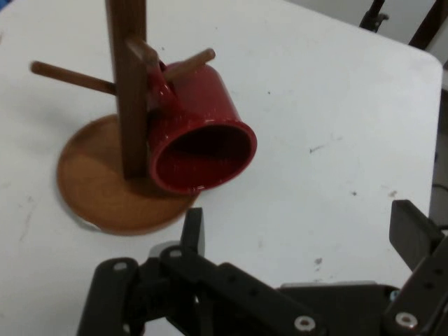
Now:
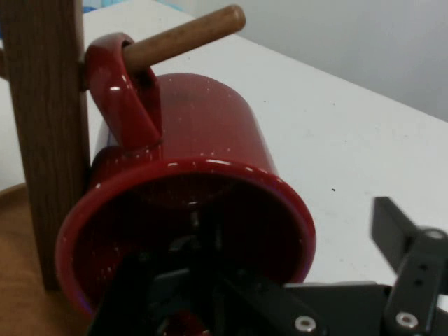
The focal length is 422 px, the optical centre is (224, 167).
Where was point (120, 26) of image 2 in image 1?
out of view
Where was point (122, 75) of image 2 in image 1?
[164, 85]
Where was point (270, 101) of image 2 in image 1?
[220, 25]
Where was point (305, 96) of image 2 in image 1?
[245, 15]
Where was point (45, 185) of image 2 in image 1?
[129, 134]
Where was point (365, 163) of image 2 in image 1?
[288, 68]
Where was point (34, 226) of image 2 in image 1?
[123, 152]
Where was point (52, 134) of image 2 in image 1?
[134, 114]
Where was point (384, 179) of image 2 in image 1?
[300, 79]
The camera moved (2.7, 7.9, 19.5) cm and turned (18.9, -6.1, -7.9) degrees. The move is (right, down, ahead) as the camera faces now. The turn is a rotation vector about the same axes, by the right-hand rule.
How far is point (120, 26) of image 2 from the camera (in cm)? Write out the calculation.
In image 1: out of view, so can't triangulate
Depth by eye ≈ 52.0 cm
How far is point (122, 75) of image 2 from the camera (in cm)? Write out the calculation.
In image 1: (164, 85)
Lens distortion: small
Without the rotation = (164, 85) rotated by (-18.9, 6.1, 7.9) degrees = (212, 221)
Parallax in y = 221 - 75 = 146 px
Pixels from centre = 221 - 167 = 54 px
Depth = (focal length · move down - pixels from centre · move ahead) / parallax = (422 · 7.9 - 54 · 19.5) / 146 = (3333.8 - 1053) / 146 = 2280.8 / 146 = 15.6 cm
